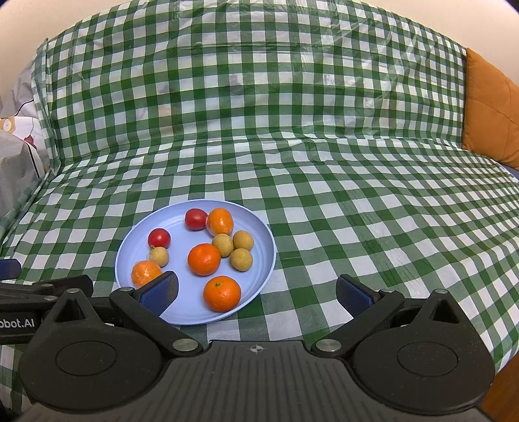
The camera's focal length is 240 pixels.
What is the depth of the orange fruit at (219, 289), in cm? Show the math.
Real span ≈ 3.6 cm
Edges: (212, 278), (232, 308)
Apparent span = √((232 - 212)² + (308 - 278)²) = 36 px
Depth = focal length × real span / apparent span = 240 × 3.6 / 36 = 24.0 cm
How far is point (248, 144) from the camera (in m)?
0.541
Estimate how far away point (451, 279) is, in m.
0.249
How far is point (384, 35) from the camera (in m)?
0.499
